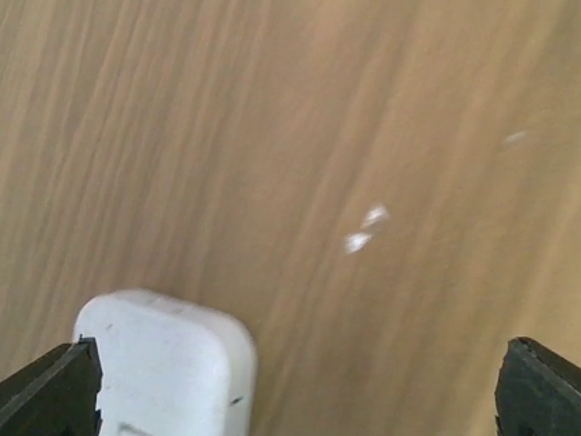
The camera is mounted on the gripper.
[request] How far away from the viewer does the white square plug @ x=167, y=389 sit?
[A] 53 cm [B] 17 cm [C] 30 cm
[reply] B
[request] Estimate depth: the spot at x=44, y=369.
[A] 9 cm [B] 6 cm
[reply] A
[request] does the camera sit more than 8.9 cm from the spot at x=403, y=262
[A] Yes [B] No
[reply] A
[request] Is the gap between the camera and the spot at x=351, y=215 smaller than 25 cm?
[A] No [B] Yes
[reply] B
[request] Could you estimate how far the spot at x=396, y=304 is from the camera?
[A] 28 cm [B] 16 cm
[reply] B
